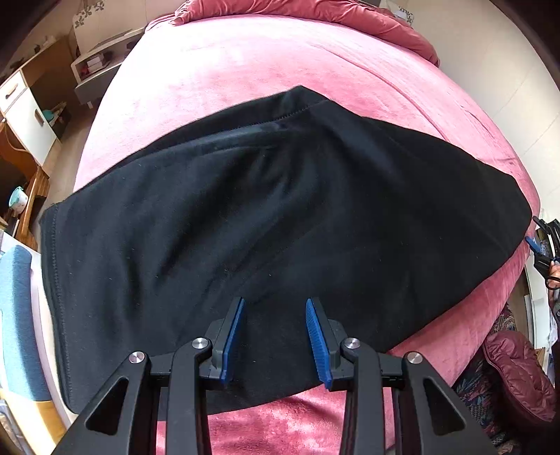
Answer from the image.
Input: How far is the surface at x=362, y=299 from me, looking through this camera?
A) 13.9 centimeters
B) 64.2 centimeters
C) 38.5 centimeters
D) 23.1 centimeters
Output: A) 13.9 centimeters
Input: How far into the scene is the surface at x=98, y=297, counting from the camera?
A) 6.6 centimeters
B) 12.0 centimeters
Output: B) 12.0 centimeters
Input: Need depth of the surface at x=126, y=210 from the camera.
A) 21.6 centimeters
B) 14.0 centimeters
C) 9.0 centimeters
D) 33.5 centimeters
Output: B) 14.0 centimeters
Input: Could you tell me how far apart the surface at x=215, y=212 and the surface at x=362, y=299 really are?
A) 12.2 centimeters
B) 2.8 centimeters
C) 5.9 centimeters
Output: A) 12.2 centimeters
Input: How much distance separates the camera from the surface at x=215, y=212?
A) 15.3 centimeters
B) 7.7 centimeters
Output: A) 15.3 centimeters
